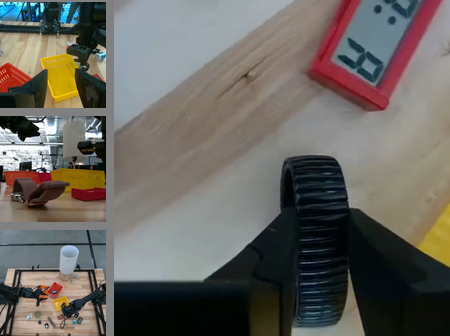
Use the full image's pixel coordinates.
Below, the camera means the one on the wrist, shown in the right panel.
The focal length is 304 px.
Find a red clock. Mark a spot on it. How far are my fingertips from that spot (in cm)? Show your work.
Where the fingertips would meet: pixel (323, 221), depth ≈ 10.9 cm
Red clock: pixel (376, 49), depth ≈ 11.8 cm
Ahead = object depth - fingertip depth = 11.8 - 10.9 = 0.9 cm
Right of the fingertips ≈ 2.2 cm
Down from the fingertips ≈ -6.6 cm
Total distance = √(ahead² + right² + down²) = √(0.9² + 2.2² + (-6.6)²) = 7.0 cm
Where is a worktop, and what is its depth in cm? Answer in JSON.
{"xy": [181, 122], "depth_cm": 12.4}
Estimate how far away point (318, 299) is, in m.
0.100
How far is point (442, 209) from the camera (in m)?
0.142
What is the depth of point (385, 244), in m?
0.075
